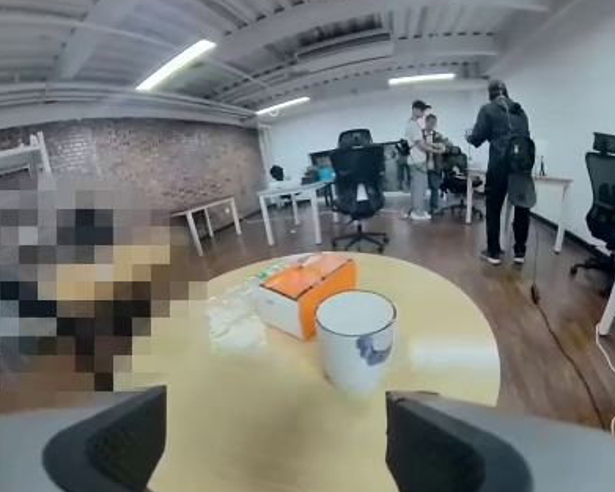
**Question:** Which is further off, the cup near (356, 340) or the spot at (222, 63)?
**Answer:** The spot at (222, 63)

**Question:** How far apart, point to point, are the cup near (356, 340) and the spot at (222, 63)?
**Answer:** 3.88 m

**Question:** How much more remote from the camera is the spot at (291, 129) than the spot at (165, 112)?
**Answer:** 2.29 m

**Question:** The spot at (139, 104) farther than the spot at (169, 370) by?
**Answer:** 2.71 m

**Question:** Not the pixel distance, the real one: how far is the spot at (165, 112) from the spot at (139, 104)?
**Answer:** 0.58 m

